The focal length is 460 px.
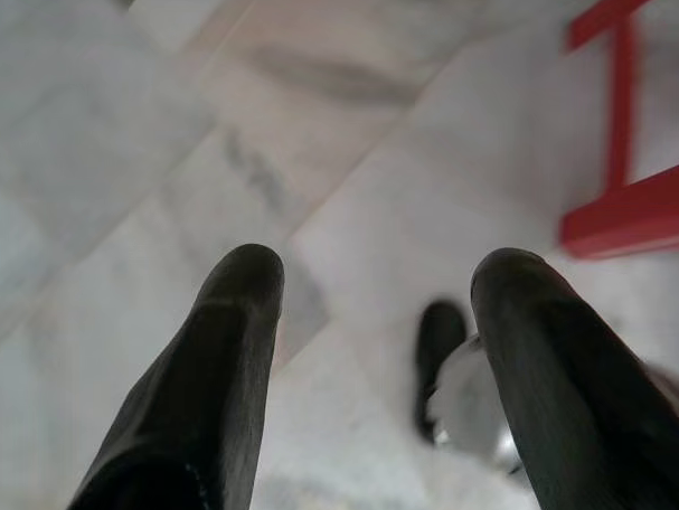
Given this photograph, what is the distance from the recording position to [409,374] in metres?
0.624

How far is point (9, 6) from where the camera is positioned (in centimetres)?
88.2

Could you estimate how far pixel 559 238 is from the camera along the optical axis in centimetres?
62.4

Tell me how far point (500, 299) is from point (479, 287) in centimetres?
1.3

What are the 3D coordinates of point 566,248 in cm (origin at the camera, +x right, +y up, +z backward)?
(31.1, 0.9, -61.6)

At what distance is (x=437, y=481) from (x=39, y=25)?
106.2 centimetres

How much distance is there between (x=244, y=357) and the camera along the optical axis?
6.6cm

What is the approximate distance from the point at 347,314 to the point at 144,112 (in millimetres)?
480

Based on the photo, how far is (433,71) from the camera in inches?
26.21

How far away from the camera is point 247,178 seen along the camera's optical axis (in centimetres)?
66.4

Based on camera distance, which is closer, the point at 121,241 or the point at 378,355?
the point at 378,355

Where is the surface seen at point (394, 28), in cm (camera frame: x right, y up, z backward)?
(8.3, 34.4, -68.5)

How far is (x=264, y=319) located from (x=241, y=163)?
617 millimetres

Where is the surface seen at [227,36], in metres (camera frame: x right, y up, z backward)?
(-0.177, 0.346, -0.717)

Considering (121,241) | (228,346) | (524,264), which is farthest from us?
(121,241)

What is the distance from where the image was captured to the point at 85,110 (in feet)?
2.701

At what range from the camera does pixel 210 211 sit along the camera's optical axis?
2.193 feet

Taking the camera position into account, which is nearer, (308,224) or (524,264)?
(524,264)

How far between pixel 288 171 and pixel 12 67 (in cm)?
63.9

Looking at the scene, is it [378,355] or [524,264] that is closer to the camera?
[524,264]

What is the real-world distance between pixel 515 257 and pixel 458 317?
54.2 centimetres

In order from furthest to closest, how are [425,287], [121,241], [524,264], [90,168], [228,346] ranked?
[90,168] → [121,241] → [425,287] → [524,264] → [228,346]

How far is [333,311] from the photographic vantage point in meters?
0.638
